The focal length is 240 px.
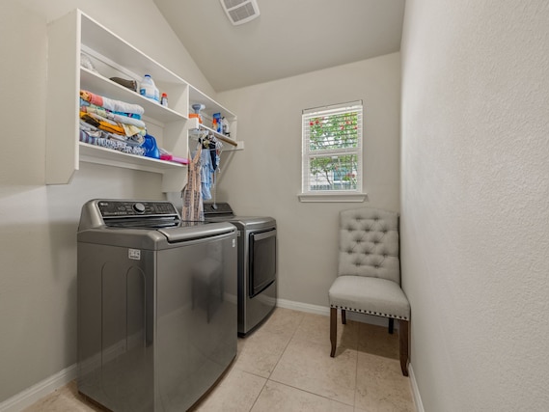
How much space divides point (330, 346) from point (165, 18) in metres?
3.34

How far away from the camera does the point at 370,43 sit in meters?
2.27

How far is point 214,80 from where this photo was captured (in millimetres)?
2840

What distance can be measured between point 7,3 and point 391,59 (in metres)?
2.80

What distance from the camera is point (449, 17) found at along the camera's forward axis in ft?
2.67

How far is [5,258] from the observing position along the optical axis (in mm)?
1170

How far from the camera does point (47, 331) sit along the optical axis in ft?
4.42

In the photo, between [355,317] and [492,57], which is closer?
[492,57]

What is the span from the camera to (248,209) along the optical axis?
2834 millimetres

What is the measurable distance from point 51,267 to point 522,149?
6.84 ft

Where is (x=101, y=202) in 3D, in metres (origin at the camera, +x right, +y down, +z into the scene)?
(-1.04, -0.02, 1.35)

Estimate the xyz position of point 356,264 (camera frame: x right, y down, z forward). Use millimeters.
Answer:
(751, 551, 2258)

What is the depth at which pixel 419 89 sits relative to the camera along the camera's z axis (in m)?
1.33

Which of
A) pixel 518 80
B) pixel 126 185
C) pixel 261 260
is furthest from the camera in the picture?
pixel 261 260

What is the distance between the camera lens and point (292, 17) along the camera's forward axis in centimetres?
215

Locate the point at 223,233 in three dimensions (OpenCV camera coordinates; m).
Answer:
(-0.34, 0.18, 1.51)

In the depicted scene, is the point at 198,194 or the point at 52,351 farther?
the point at 198,194

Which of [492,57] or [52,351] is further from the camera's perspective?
[52,351]

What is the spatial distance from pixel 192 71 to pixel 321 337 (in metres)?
2.99

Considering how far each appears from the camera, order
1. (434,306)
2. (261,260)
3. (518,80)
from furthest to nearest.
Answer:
(261,260) → (434,306) → (518,80)

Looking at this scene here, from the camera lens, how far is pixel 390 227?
2.21m

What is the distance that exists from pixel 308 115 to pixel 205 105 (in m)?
1.15

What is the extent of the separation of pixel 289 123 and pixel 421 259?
1.93m
